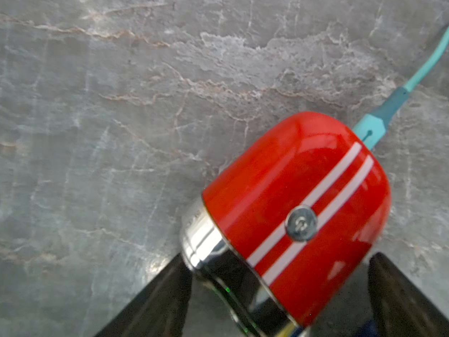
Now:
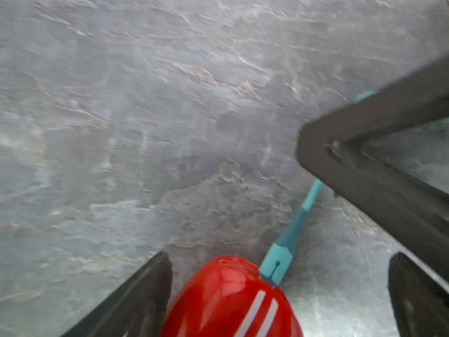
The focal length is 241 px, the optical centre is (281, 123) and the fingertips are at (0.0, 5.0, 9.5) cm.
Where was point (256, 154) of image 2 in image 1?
[366, 22]
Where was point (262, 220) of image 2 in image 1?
[364, 89]
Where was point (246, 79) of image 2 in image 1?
out of view
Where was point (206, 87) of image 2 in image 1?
out of view
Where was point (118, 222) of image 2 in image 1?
[226, 55]
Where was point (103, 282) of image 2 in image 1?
[208, 107]
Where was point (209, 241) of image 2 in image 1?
[310, 95]
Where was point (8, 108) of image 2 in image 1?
out of view
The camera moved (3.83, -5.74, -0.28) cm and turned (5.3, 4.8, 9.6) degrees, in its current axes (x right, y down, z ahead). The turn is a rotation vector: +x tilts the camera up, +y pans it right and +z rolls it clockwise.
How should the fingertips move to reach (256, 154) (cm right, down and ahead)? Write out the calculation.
In image 1: (366, 22)
Lens distortion: small
With the camera's turn undone = (366, 22) rotated by (-5.3, -4.8, -9.6) degrees = (326, 39)
Shift in y = 39 - 154 = -115 px
Pixels from centre = 39 - 123 = -84 px
Depth = (focal length * move down - pixels from centre * move ahead) / shift = (241 * (-5.74) - (-84) * (-0.28)) / (-115) = (-1383.34 - 23.52) / (-115) = -1406.86 / (-115) = 12.2 cm
Right of the camera = (x - centre x) * depth / focal length = (256 - 281) * 12.2 / 241 = -1.3 cm
Down from the camera = (y - centre y) * depth / focal length = (154 - 123) * 12.2 / 241 = 1.6 cm
Offset = (right, down, depth) - fingertips = (-1.3, 1.6, 12.2) - (0.0, 5.0, 9.5) = (-1.3, -3.4, 2.7) cm
If I closed now, would that point be between the fingertips? no
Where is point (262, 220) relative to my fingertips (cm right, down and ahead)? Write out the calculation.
In image 1: (364, 89)
Lens distortion: small
With the camera's turn undone = (364, 89) rotated by (-5.3, -4.8, -9.6) degrees = (337, 101)
Shift in y = 101 - 220 = -119 px
Pixels from centre = 101 - 123 = -22 px
Depth = (focal length * move down - pixels from centre * move ahead) / shift = (241 * (-5.74) - (-22) * (-0.28)) / (-119) = (-1383.34 - 6.16) / (-119) = -1389.5 / (-119) = 11.7 cm
Right of the camera ≈ -0.9 cm
Down from the camera ≈ 4.4 cm
Offset = (right, down, depth) - fingertips = (-0.9, 4.4, 11.7) - (0.0, 5.0, 9.5) = (-0.9, -0.6, 2.2) cm
If I closed now, would that point be between the fingertips? no
